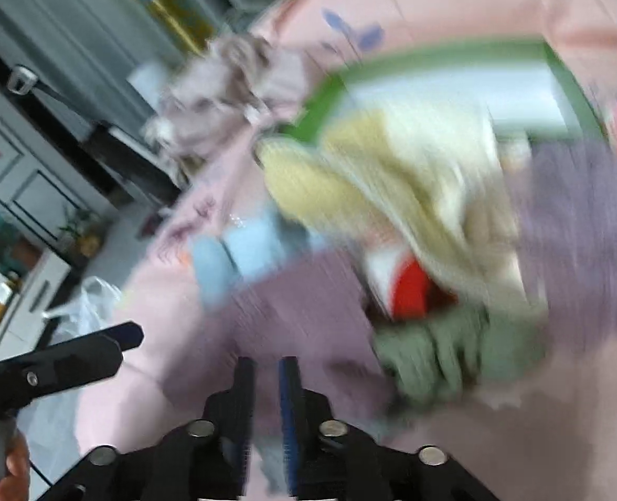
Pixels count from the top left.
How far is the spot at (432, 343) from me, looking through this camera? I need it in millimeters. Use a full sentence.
From the look of it, the spot at (432, 343) is 127mm from the camera.
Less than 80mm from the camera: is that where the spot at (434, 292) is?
No.
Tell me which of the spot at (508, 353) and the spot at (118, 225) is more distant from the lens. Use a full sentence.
Depth comparison of the spot at (508, 353) and the spot at (118, 225): the farther is the spot at (118, 225).
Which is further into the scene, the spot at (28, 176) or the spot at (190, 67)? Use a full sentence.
Of the spot at (28, 176) and the spot at (190, 67), the one with the larger depth is the spot at (28, 176).
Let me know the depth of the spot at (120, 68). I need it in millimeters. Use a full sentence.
From the lens, the spot at (120, 68) is about 1074mm away.
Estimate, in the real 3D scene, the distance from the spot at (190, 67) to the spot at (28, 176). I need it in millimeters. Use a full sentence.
The direct distance between the spot at (190, 67) and the spot at (28, 176) works out to 2027mm.
